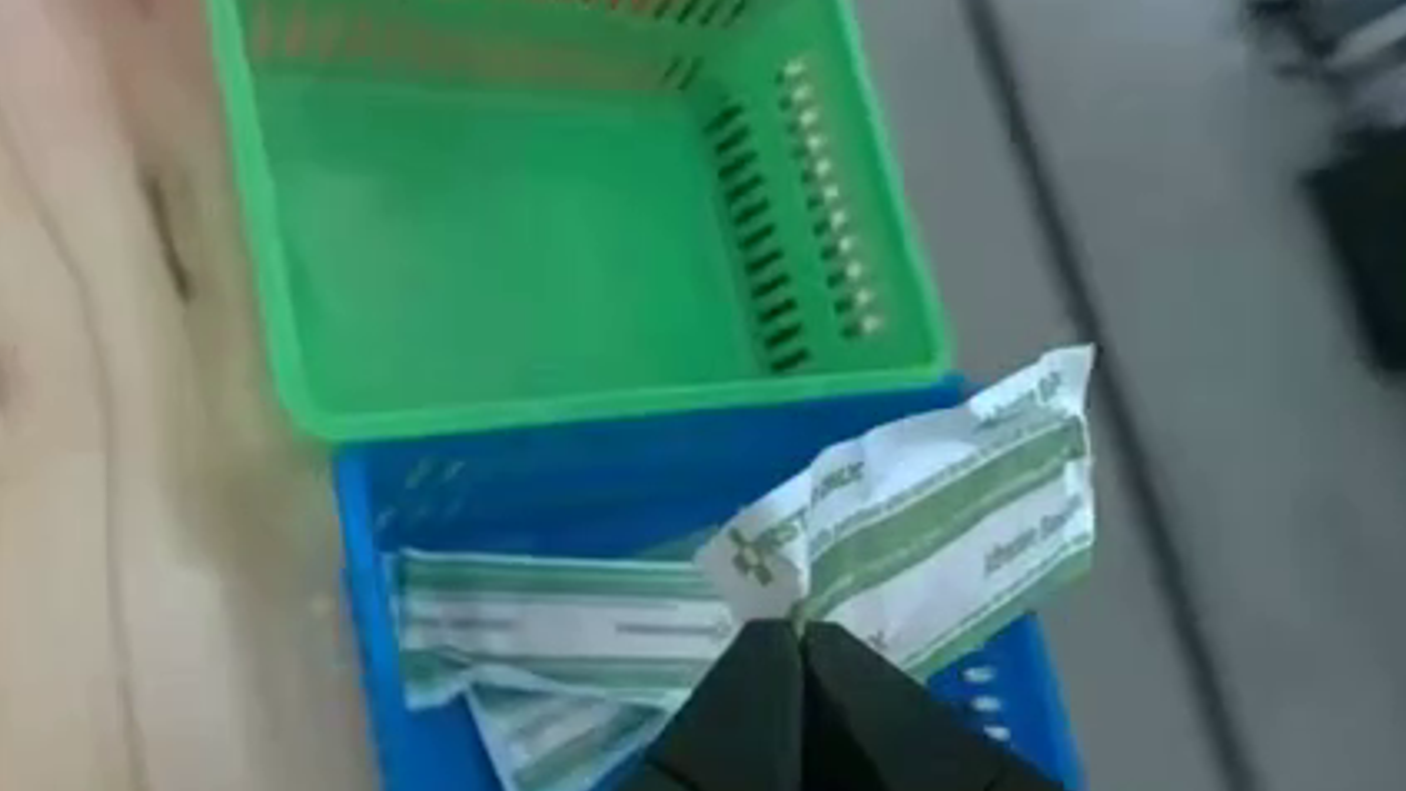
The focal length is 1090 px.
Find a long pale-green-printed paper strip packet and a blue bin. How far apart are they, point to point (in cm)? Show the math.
Long pale-green-printed paper strip packet: at (932, 526), depth ≈ 13.3 cm
Blue bin: at (593, 490), depth ≈ 23.9 cm
Offset across the image ≈ 5.2 cm
Depth offset = 23.9 − 13.3 = 10.6 cm
Total distance = √(offset across the image² + depth offset²) = √(5.2² + 10.6²) = 11.8 cm
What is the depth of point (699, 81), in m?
0.29
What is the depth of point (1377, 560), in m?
2.13
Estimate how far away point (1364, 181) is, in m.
2.25
